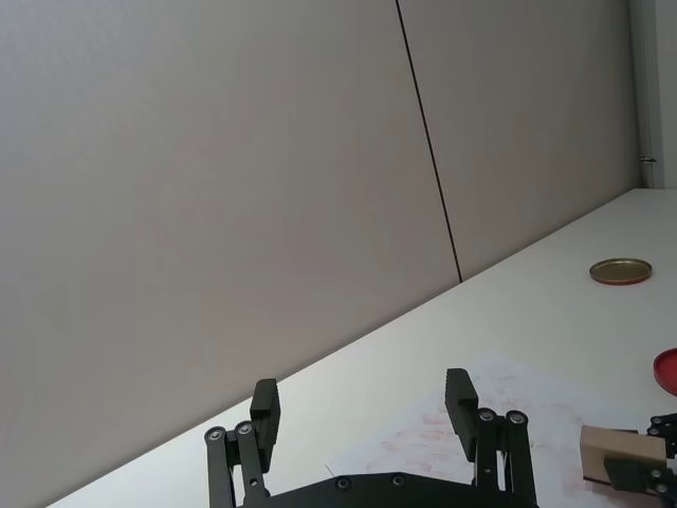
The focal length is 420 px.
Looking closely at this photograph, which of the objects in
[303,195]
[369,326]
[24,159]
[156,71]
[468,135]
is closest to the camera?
[24,159]

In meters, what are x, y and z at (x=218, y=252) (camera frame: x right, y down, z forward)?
(-0.128, 0.005, 0.436)

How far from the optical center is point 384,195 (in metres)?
0.523

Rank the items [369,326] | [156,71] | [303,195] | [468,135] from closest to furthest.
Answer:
[156,71] < [303,195] < [369,326] < [468,135]

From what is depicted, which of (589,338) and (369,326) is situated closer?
(589,338)

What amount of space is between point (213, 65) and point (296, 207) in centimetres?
16.8

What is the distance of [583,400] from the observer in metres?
0.337

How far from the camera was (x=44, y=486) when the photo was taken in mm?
385

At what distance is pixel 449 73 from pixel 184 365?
0.480m

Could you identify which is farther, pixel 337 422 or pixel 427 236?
pixel 427 236

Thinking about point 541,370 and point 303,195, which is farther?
point 303,195

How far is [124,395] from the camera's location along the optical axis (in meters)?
0.409

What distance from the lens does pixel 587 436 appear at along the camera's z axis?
255 millimetres

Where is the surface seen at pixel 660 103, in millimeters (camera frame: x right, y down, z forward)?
(541, -244, 697)

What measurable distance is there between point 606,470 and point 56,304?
1.452ft

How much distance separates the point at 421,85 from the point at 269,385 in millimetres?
461

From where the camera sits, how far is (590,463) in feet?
0.835

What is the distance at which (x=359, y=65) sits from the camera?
19.10 inches

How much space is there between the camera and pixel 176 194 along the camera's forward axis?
410 millimetres

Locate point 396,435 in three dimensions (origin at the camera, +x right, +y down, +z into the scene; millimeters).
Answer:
(48, 161, 355)

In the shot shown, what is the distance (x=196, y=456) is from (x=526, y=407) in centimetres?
30.5

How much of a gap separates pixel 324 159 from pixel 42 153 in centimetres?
26.9

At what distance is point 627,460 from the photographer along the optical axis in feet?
0.782
